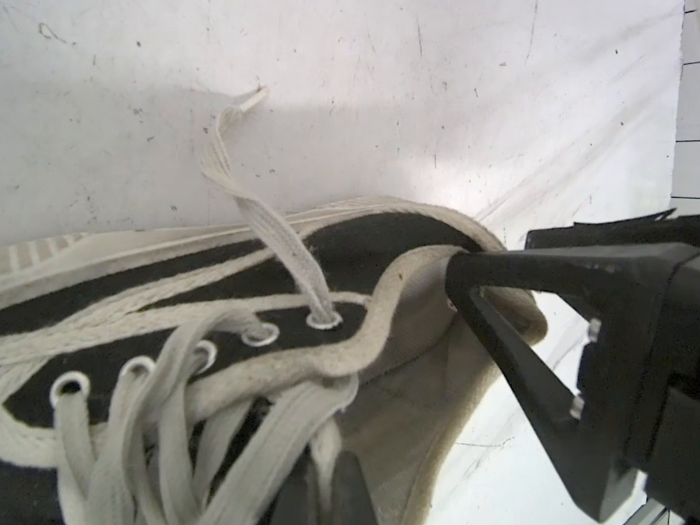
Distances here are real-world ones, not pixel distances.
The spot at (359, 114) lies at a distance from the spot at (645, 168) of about 34.6 cm.
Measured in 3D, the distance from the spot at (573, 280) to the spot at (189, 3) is 14.6 cm.
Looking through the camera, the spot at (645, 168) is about 43.9 cm away.
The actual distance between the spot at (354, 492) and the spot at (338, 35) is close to 17.1 cm.
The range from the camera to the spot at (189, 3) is 15.0 cm.
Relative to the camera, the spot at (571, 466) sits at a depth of 14.2 cm.
